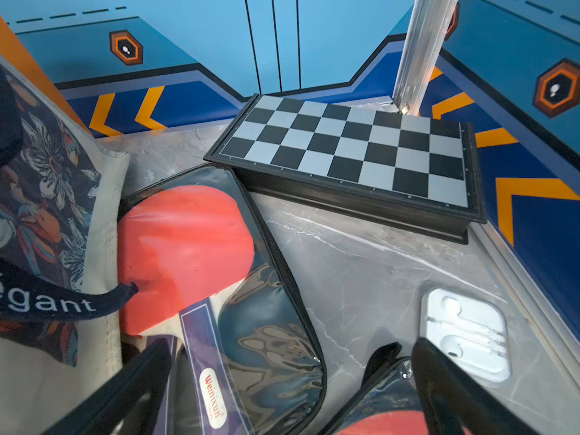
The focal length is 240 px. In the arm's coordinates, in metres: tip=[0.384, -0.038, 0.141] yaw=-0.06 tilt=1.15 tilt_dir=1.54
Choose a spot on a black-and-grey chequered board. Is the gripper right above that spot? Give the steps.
Black-and-grey chequered board: pixel (395, 153)
Where the gripper would land: (301, 387)
Offset right in the image ≈ 0.120 m
Offset up in the image ≈ 0.220 m
Image right, in the arm's axes = (cos(yaw), sin(yaw)) = (cos(-0.06), sin(-0.06)) = (0.998, -0.060)
Image up, in the arm's axes = (-sin(yaw), cos(yaw)) = (0.060, 0.998)
Move = offset right × image right + offset up × image up = 0.120 × (0.998, -0.060) + 0.220 × (0.060, 0.998) = (0.133, 0.212) m
Target = tip + move = (0.384, -0.038) + (0.133, 0.212) = (0.517, 0.174) m
Distance to move = √(0.133² + 0.212²) = 0.250 m
Lined up (within 0.02 m)? 0.250 ≥ 0.02, so no
